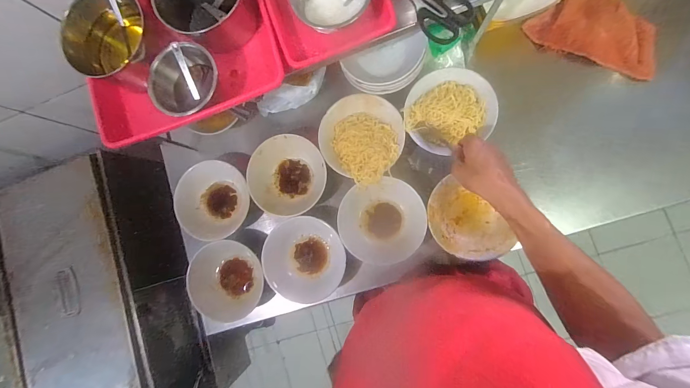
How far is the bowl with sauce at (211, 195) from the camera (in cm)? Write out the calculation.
Edge pixels: (211, 159), (211, 241)
Physical size ≈ 16.8 cm
Apparent size = 241 - 159 = 82 px
Focal length ≈ 300 px
Depth = focal length * physical size / apparent size = 300 * 16.8 / 82 = 61.5 cm
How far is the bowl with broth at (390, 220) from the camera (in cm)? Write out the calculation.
Edge pixels: (336, 220), (427, 220)
Physical size ≈ 17.0 cm
Apparent size = 427 - 336 = 91 px
Depth = focal length * physical size / apparent size = 300 * 17.0 / 91 = 56.0 cm
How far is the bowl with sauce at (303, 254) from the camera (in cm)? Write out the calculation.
Edge pixels: (303, 216), (303, 304)
Physical size ≈ 16.9 cm
Apparent size = 304 - 216 = 88 px
Depth = focal length * physical size / apparent size = 300 * 16.9 / 88 = 57.6 cm
